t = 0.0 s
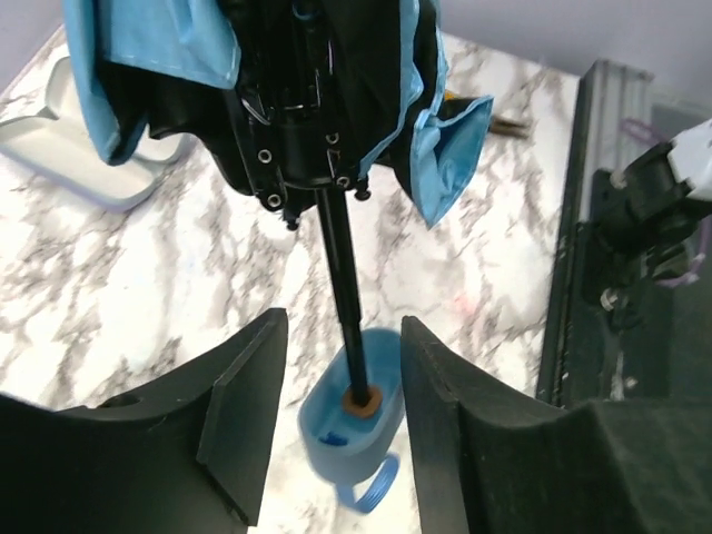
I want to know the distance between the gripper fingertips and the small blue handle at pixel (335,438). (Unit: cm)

Around 3.8 cm

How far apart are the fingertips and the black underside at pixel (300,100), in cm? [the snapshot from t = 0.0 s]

Around 8.6 cm

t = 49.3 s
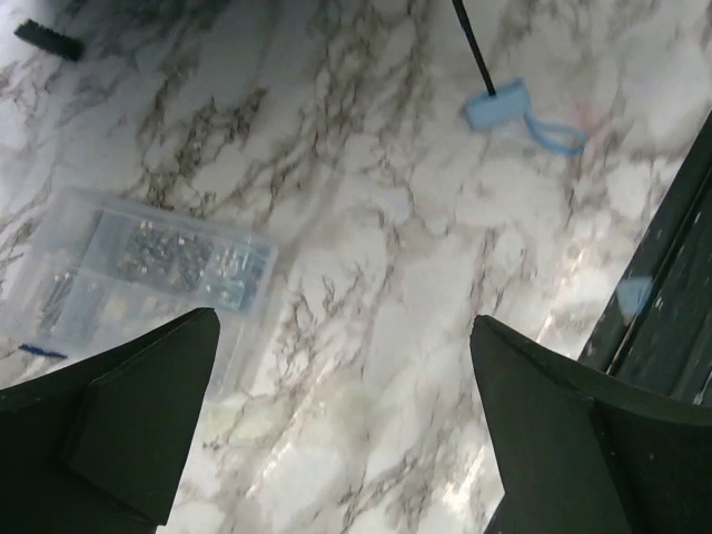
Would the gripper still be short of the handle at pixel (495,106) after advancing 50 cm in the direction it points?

No

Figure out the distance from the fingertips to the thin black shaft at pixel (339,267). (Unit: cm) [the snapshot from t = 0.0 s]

Around 3.6 cm

